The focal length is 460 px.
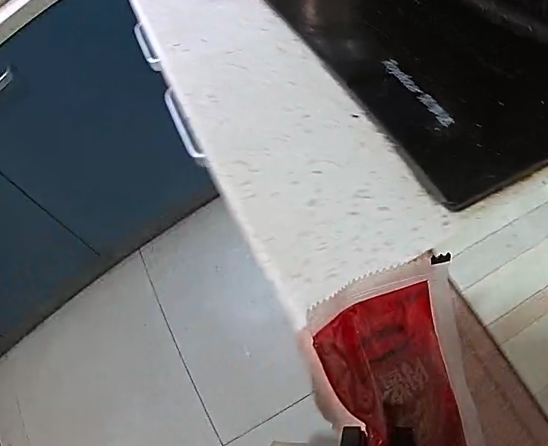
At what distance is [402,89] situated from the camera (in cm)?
27.4

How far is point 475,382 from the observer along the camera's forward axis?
0.178 metres

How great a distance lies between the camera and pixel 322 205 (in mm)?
249

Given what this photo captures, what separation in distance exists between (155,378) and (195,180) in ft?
1.662

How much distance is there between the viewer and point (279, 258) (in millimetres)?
241

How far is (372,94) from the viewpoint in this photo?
0.911 ft

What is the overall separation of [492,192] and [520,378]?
10.0 cm

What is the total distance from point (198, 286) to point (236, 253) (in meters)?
0.129

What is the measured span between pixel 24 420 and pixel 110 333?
1.350 ft

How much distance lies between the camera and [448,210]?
0.736 feet

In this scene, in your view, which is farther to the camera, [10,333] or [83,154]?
[10,333]

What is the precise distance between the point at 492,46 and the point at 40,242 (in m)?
1.060

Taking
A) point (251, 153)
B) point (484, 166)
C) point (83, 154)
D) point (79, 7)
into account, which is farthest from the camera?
point (83, 154)

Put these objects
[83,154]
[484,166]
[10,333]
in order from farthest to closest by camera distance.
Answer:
[10,333] → [83,154] → [484,166]

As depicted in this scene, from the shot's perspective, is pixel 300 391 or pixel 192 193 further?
pixel 192 193

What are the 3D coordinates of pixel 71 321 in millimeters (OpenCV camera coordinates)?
(-611, 255, 1245)

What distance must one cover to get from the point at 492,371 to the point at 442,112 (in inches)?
6.10

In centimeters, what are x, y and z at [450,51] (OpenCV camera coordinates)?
(11.2, -12.3, 28.3)

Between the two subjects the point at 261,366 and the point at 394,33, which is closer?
the point at 394,33

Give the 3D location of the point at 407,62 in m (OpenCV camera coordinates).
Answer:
(0.083, -0.111, 0.286)

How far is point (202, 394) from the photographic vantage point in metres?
1.017

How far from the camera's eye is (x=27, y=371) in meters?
1.217

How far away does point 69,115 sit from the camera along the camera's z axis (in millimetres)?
845
